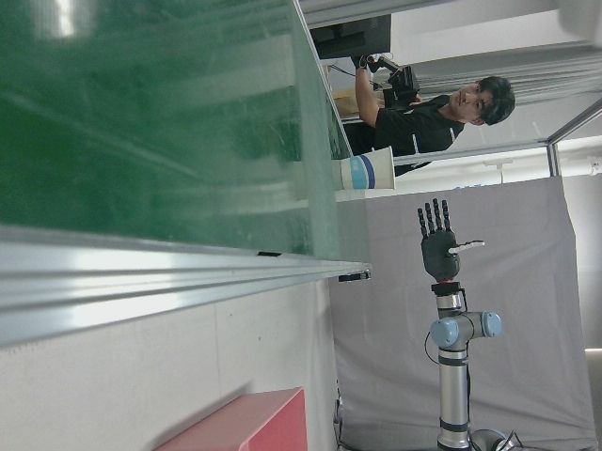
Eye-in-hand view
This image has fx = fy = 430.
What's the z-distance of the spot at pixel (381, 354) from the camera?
Around 176.0 cm

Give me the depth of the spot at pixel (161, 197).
Around 14.0 cm

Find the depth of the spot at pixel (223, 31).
Around 20.9 cm

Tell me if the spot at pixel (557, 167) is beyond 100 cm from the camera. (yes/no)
Yes

